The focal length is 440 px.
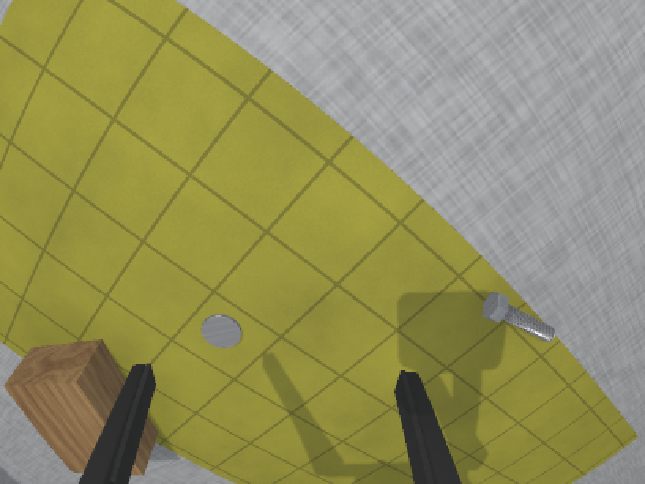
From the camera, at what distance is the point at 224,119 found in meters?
0.161

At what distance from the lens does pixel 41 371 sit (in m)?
0.190

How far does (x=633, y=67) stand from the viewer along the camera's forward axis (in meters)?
0.150

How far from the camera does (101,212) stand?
6.95 inches

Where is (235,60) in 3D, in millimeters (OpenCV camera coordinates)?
(-31, -67, 151)

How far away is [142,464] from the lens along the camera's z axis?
215mm

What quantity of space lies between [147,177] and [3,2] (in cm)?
10.4

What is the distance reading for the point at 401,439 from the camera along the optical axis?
24.5 cm

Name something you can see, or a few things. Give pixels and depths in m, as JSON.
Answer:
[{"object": "coin", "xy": [221, 331], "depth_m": 0.204}, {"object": "bolt", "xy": [521, 319], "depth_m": 0.194}, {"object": "block", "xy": [73, 399], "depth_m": 0.184}]

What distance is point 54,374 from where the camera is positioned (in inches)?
7.33

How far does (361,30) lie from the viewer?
0.484 ft

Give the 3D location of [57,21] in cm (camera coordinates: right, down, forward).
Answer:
(-10.3, -9.0, 13.8)

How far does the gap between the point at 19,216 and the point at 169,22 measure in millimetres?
117

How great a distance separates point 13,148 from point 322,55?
14.1cm

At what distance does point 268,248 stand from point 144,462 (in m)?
0.151
